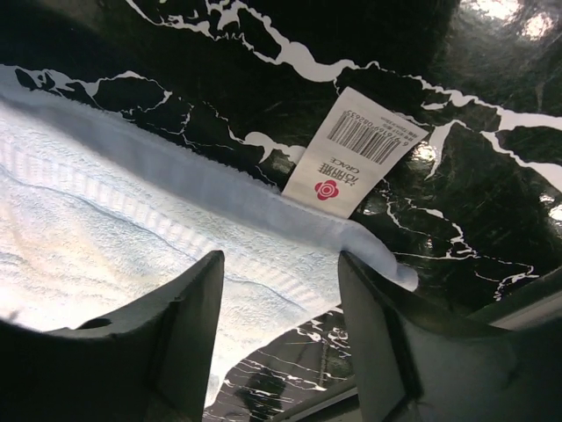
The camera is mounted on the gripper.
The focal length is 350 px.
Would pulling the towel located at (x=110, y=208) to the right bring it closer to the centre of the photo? yes
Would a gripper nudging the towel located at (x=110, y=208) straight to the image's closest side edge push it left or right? left
